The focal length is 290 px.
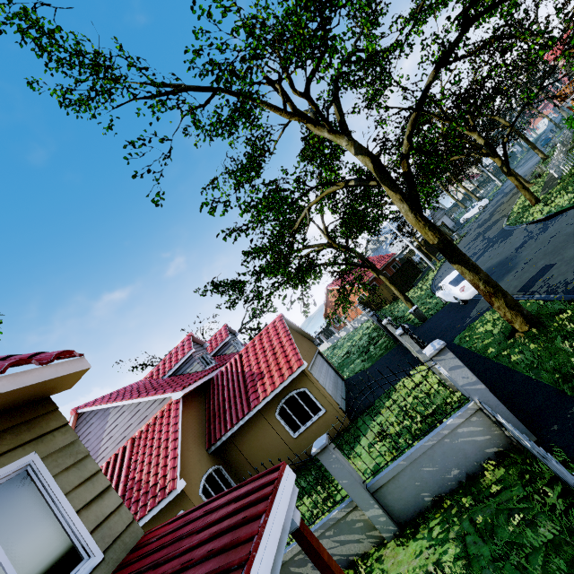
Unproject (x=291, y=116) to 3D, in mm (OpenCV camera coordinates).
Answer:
(153, -6497, 10914)

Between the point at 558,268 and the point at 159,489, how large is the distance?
56.7 feet

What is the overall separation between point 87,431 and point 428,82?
21.6 metres

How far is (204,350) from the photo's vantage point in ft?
66.0

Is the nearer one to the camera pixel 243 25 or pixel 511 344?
pixel 243 25

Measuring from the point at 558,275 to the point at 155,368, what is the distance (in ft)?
71.6

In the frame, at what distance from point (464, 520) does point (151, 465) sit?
12190 mm

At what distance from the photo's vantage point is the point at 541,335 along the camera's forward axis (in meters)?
8.00

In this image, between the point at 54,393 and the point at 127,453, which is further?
the point at 127,453

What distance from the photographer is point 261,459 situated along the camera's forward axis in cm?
1354

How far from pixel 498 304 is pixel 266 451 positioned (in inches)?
447

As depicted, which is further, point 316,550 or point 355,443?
point 355,443

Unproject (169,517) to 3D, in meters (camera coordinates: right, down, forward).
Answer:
(-4.58, 9.00, 11.23)

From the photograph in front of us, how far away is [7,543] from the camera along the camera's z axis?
2701 mm

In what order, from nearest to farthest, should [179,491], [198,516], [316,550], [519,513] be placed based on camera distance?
1. [316,550]
2. [198,516]
3. [519,513]
4. [179,491]

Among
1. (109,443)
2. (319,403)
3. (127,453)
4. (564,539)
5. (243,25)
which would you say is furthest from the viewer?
(109,443)

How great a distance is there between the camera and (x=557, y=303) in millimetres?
8969

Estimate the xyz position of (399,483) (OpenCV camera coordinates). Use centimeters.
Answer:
(240, 419, 611)

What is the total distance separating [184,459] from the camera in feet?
40.1

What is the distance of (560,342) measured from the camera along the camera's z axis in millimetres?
7152

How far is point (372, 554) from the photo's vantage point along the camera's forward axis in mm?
6051

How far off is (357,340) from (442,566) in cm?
2463

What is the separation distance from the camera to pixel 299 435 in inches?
521
